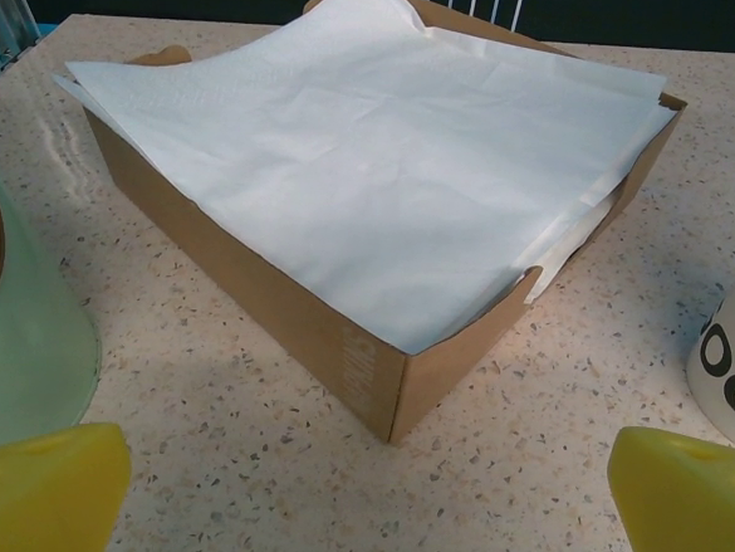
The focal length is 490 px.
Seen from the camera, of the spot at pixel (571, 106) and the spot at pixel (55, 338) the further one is the spot at pixel (571, 106).
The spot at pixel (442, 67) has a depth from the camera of 27.2cm.
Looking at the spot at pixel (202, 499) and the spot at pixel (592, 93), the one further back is the spot at pixel (592, 93).
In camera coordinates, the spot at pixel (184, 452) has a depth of 16.9cm.
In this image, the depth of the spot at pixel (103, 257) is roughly 22.7cm.
